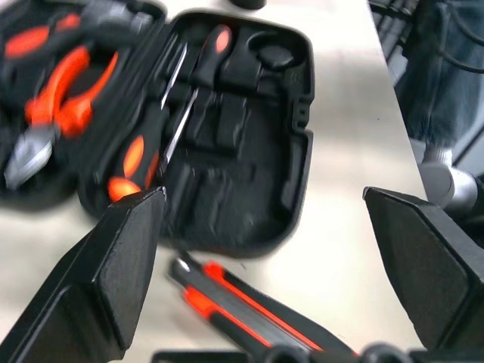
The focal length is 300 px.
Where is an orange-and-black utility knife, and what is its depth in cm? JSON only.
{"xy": [252, 319], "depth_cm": 15.6}
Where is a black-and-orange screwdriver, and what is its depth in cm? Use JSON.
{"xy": [134, 170], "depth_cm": 19.0}
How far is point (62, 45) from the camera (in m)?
0.24
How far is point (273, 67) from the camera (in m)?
0.27
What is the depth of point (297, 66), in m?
0.27
